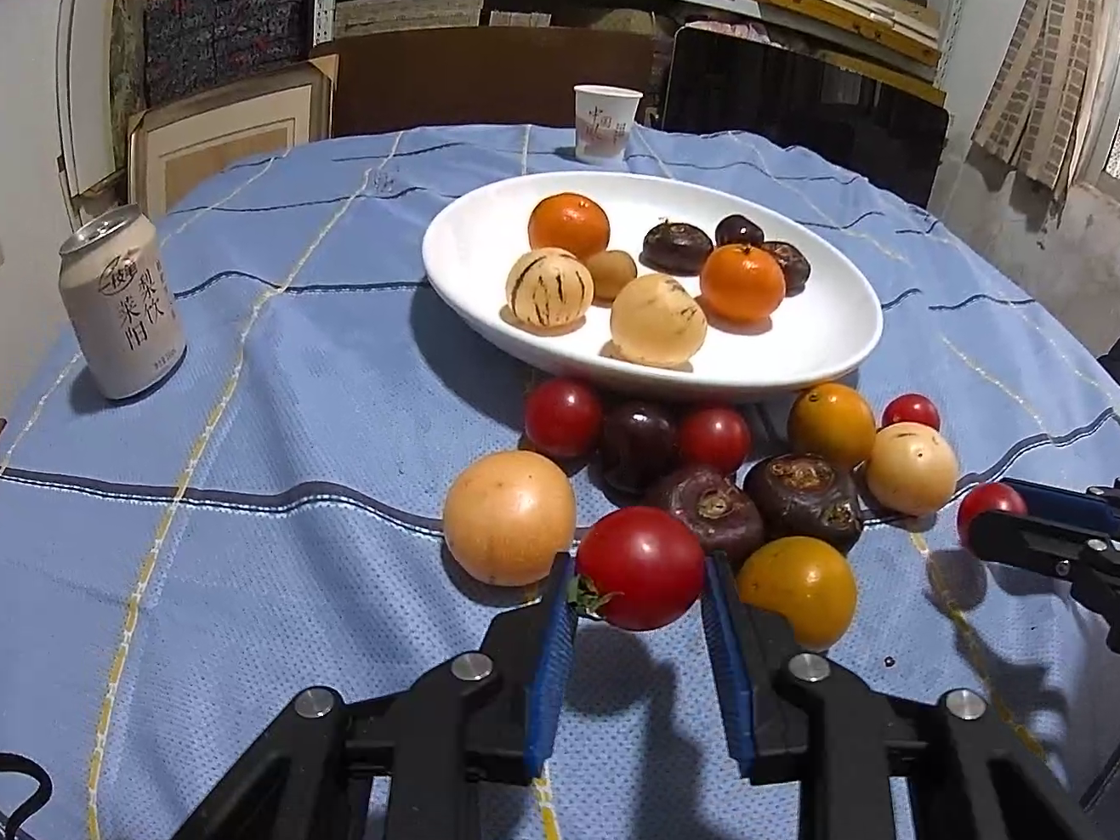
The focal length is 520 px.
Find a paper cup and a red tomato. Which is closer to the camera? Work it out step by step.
Paper cup: at (605, 123), depth ≈ 46.6 cm
Red tomato: at (642, 567), depth ≈ 10.8 cm
Compare the depths: 10.8 < 46.6
Closer: red tomato
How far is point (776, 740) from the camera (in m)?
0.064
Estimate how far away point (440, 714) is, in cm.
6.5
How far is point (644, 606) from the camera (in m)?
0.107
